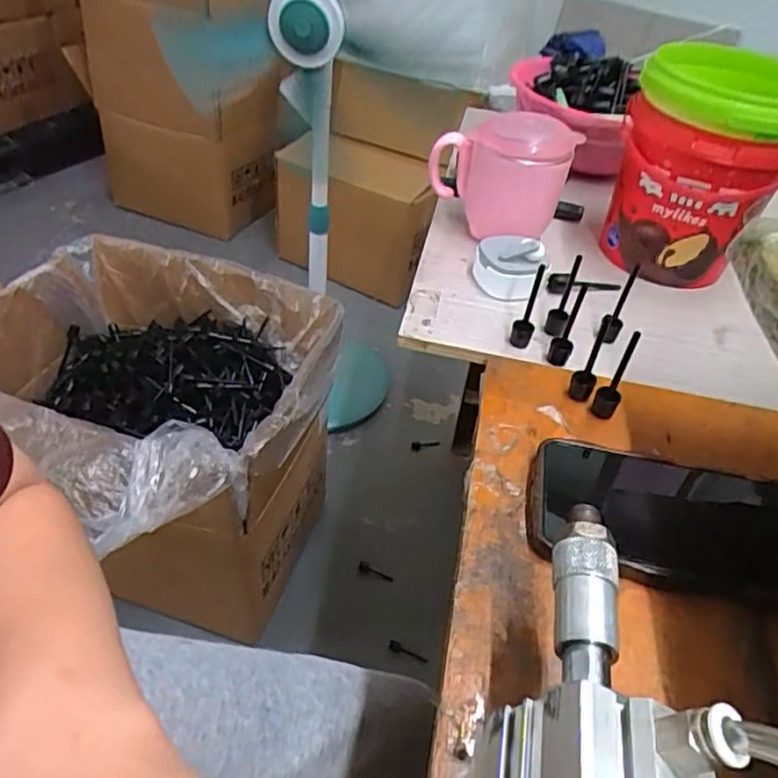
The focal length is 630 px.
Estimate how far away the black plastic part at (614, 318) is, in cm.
45.2
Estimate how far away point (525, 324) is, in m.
0.431
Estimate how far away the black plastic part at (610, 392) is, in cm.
38.6
